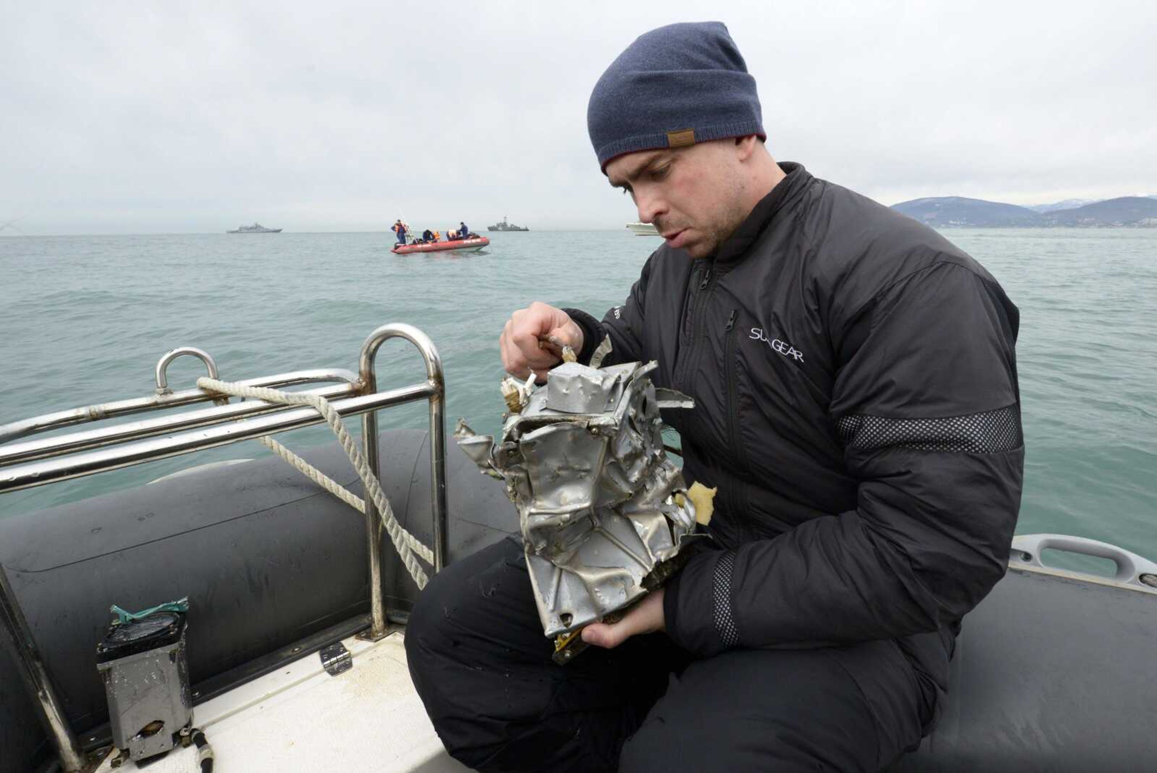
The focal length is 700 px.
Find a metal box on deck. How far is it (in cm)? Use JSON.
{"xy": [146, 683], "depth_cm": 101.6}
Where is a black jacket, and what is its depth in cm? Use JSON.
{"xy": [832, 423], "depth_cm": 83.3}
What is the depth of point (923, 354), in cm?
72.4
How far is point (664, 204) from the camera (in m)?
0.90
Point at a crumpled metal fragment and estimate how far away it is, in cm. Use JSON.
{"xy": [591, 489], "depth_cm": 79.8}
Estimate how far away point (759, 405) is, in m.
0.87
